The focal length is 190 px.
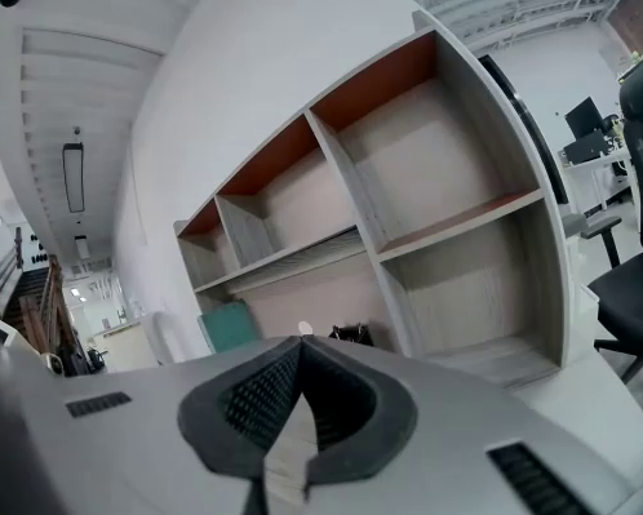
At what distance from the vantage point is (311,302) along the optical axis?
530 millimetres

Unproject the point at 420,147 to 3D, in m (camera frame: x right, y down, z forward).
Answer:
(0.195, -0.207, 0.327)

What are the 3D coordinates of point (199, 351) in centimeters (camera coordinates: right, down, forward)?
(-74.2, 60.2, 102.7)

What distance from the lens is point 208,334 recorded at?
1.762 feet

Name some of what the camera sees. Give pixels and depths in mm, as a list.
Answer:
- pen holder (350,333): 439 mm

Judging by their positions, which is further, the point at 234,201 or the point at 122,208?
the point at 122,208

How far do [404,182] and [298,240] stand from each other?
0.949 feet

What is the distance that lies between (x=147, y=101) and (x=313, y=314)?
191.0cm

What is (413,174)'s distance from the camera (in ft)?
1.139

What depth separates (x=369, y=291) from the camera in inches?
17.52

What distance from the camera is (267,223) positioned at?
0.544 metres

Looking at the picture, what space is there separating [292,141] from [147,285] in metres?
1.857

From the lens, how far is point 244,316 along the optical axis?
26.12 inches

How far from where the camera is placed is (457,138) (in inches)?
11.47

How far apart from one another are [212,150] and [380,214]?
64.1 centimetres

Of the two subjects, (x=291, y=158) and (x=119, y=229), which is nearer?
(x=291, y=158)

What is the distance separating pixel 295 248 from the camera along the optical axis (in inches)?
13.89
